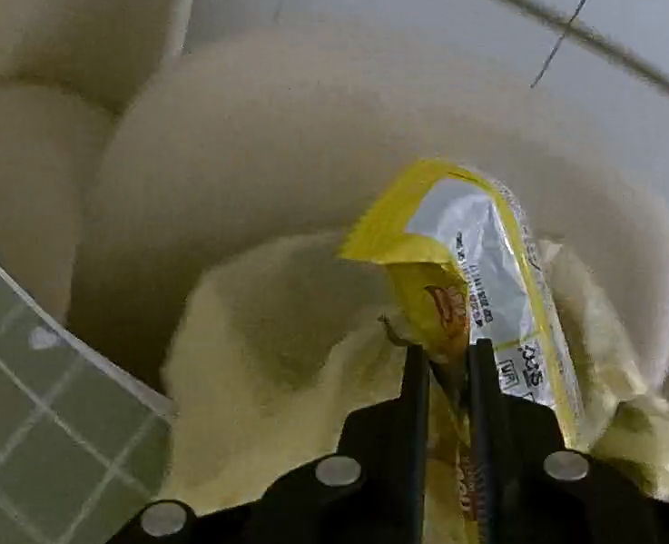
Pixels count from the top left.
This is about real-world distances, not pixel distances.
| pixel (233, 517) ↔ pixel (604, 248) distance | 27 cm. |
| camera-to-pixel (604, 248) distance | 29 cm. |
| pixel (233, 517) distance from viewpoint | 8 cm. |
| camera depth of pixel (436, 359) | 13 cm. |
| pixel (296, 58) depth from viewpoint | 27 cm. |
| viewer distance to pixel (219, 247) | 30 cm. |
